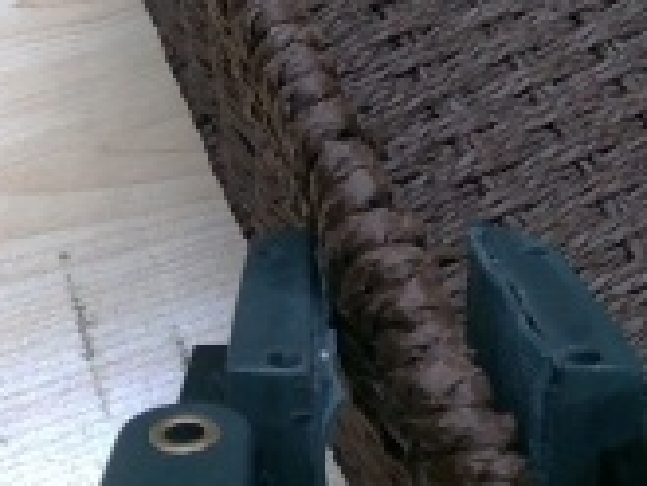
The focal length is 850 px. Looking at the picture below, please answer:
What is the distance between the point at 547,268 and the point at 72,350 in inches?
5.39

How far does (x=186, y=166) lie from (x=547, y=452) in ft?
0.516

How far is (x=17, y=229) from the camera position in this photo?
0.212 metres

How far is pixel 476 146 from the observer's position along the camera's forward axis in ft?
0.675

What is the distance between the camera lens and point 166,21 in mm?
207

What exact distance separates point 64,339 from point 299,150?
12.2 centimetres

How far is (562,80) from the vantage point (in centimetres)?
21.4

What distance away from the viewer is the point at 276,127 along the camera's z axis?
111 millimetres

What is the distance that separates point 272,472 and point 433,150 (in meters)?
0.138

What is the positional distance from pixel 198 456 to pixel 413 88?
159mm

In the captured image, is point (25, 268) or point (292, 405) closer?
point (292, 405)

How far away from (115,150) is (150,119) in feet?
0.042

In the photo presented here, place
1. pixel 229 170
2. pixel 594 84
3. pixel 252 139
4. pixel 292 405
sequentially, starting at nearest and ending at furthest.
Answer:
pixel 292 405, pixel 252 139, pixel 229 170, pixel 594 84

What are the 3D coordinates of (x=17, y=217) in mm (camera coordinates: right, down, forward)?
(-77, -6, 214)

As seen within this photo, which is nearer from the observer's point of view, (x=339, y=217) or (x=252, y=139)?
(x=339, y=217)

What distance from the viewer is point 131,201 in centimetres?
21.6

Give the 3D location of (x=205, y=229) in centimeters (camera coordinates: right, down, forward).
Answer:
(-3.0, -0.3, 21.3)

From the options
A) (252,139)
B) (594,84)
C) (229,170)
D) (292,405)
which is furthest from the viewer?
(594,84)

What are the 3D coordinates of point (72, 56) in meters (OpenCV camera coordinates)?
(-0.070, -0.051, 0.234)

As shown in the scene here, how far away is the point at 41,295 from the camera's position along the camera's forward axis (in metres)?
0.205

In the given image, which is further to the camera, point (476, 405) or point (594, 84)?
point (594, 84)

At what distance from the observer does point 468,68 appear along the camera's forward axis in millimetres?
216

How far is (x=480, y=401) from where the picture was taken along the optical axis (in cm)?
8.2
